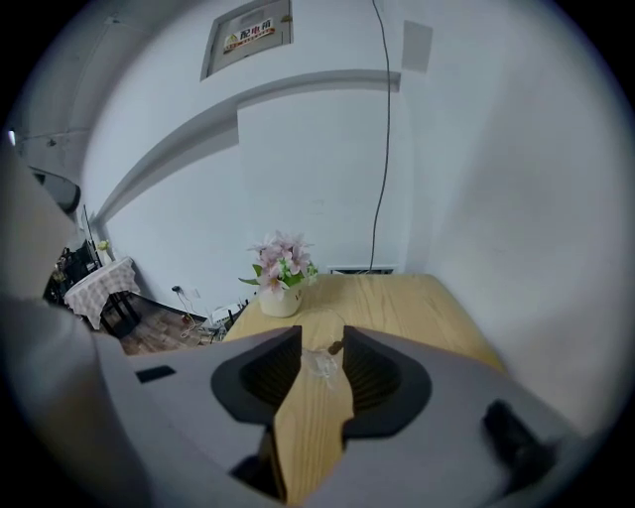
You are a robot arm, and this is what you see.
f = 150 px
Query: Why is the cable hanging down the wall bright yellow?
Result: The cable hanging down the wall is dark, not bright yellow.
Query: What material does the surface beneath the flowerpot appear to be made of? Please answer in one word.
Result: Wood
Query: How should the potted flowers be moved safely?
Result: Grip the pot gently by its sides and keep it upright, avoiding pressure on the petals and leaves.
Query: Check whether the distance from the camera to pixel <447, 190> exceeds 900 millimetres.
Result: no
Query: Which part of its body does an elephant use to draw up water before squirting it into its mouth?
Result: An elephant uses its trunk to draw up water.
Query: Which is the closer of the two, the point near <319, 364> or pixel <340, 253>?
Result: the point near <319, 364>
